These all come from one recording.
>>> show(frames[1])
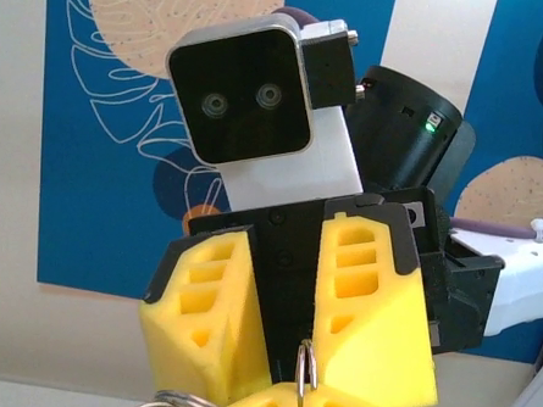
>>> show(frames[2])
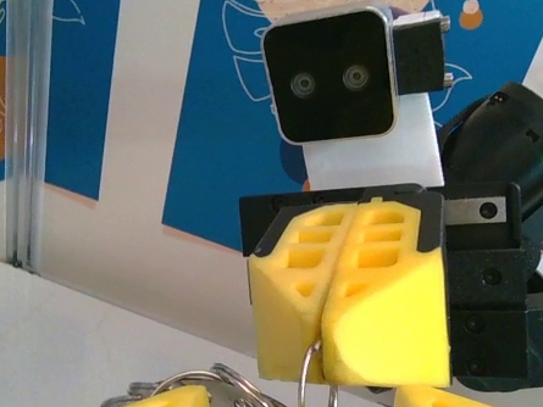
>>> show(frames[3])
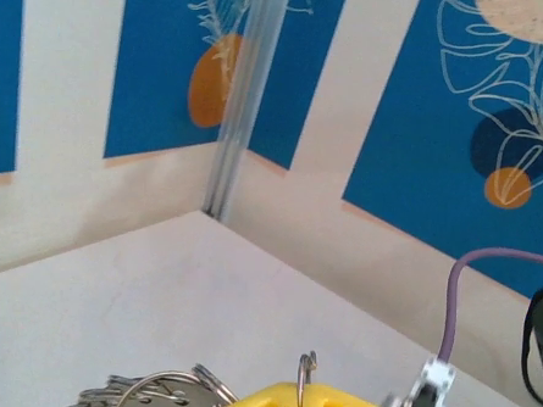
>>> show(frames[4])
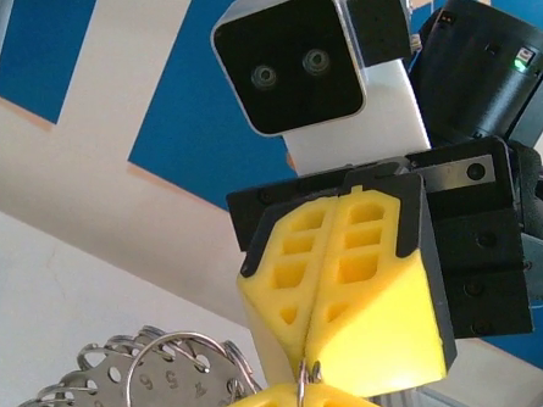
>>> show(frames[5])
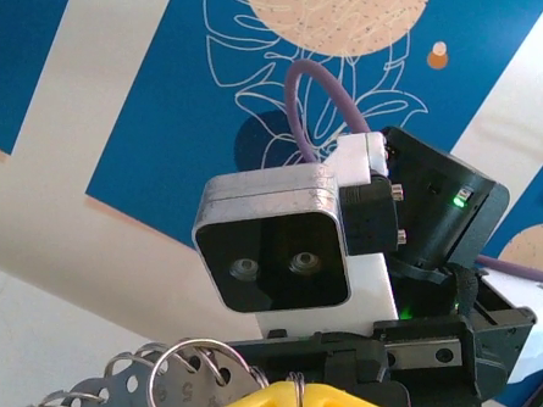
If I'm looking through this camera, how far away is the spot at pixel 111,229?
27.9 in.

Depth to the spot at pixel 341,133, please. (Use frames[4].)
6.9 in.

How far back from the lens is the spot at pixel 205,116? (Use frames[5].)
25.9 in.

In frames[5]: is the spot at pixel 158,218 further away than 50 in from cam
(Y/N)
N.

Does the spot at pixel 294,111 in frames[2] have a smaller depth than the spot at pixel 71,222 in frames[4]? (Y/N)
Y.

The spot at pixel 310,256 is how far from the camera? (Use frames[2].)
5.0 in.

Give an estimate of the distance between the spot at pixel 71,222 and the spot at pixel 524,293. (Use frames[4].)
28.2 in.

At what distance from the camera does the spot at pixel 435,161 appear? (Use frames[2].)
6.9 in.

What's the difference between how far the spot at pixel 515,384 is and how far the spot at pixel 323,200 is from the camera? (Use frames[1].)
22.3 in.

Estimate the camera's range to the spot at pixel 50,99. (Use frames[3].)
23.0 in.

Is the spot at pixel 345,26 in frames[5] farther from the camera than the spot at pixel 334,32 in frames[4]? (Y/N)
Y.

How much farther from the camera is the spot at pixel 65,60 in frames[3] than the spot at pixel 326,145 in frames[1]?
15.9 in.

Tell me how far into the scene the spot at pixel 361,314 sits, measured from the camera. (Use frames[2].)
3.9 in.

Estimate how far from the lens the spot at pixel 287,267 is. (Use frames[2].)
4.8 in.

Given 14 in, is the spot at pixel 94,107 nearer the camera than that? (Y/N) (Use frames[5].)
N.

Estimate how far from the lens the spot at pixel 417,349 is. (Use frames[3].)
27.8 in.

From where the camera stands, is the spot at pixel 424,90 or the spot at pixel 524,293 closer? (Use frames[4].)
The spot at pixel 524,293.

